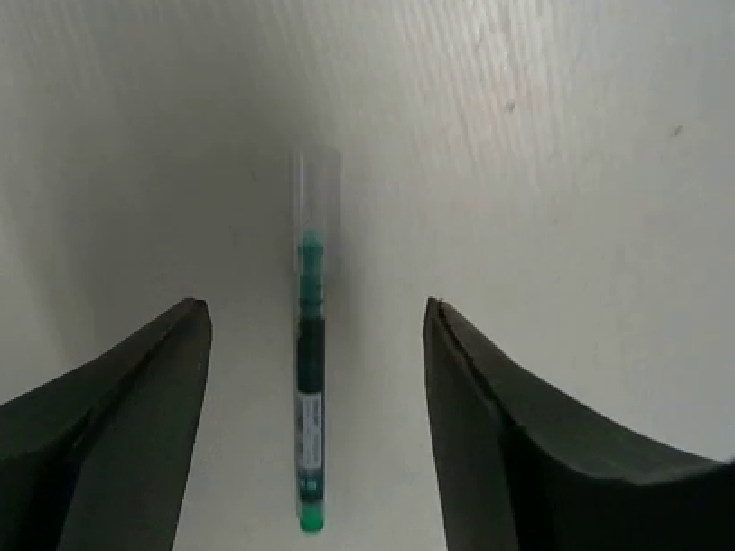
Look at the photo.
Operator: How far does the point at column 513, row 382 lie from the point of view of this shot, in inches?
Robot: 4.0
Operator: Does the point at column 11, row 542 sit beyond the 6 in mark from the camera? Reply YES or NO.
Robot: NO
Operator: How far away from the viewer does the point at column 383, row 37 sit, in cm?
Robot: 20.7
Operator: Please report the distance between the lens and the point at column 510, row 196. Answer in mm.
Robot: 227
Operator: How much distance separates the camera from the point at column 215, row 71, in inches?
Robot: 8.2
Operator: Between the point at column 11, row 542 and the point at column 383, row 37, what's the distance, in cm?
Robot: 17.6
